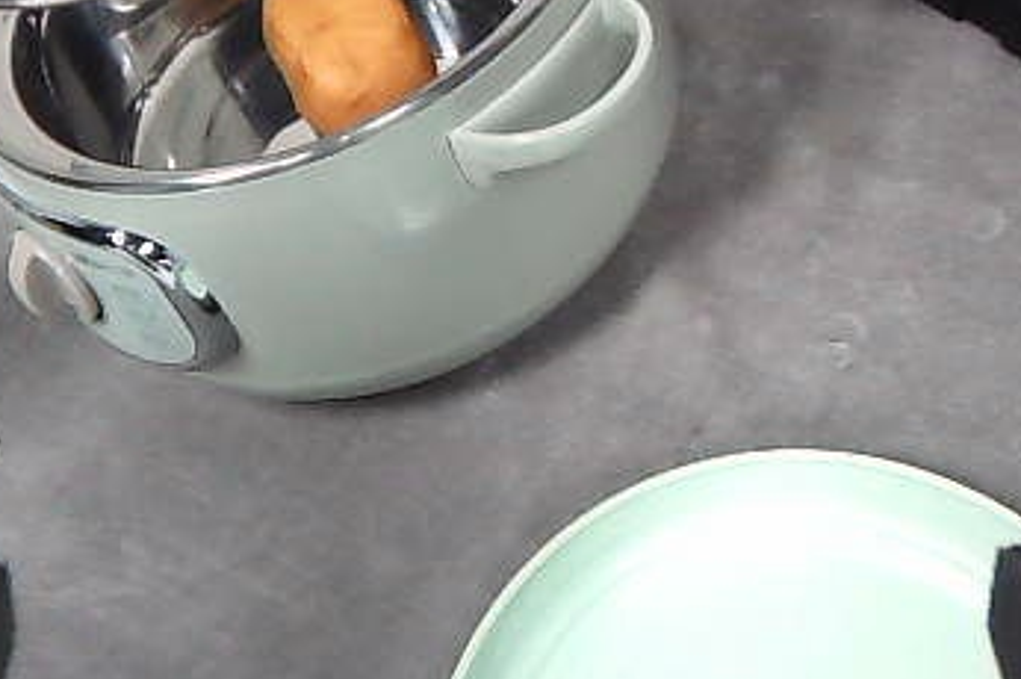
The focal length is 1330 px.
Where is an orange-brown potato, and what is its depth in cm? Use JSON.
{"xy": [346, 42], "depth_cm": 46.7}
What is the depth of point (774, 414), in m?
0.442
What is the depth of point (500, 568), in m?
0.434
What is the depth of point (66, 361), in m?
0.543
